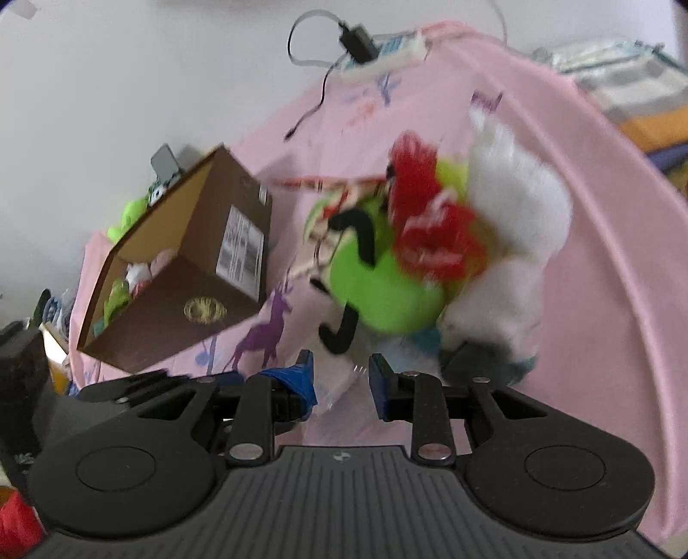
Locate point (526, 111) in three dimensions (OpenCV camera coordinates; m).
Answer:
(0.183, -0.171, 0.253)

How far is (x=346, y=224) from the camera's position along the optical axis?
0.180 metres

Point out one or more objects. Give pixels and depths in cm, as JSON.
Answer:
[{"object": "red fluffy toy", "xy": [430, 232], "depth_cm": 14.9}]

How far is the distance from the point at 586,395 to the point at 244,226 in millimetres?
344

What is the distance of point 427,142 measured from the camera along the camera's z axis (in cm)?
31.2

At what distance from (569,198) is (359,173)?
0.731 feet

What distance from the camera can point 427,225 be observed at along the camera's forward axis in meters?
0.150

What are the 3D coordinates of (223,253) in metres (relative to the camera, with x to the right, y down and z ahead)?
(-0.116, -0.025, 0.288)

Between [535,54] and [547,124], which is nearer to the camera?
[547,124]

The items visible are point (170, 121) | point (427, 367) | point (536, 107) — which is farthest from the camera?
point (170, 121)

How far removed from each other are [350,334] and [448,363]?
67 millimetres

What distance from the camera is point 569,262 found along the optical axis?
0.574 ft

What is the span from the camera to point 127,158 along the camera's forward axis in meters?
0.633

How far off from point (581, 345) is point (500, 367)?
0.218 feet

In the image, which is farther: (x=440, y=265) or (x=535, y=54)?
(x=535, y=54)

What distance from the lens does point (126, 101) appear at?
20.26 inches

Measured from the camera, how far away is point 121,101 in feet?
1.676

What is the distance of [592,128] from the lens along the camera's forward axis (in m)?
0.204
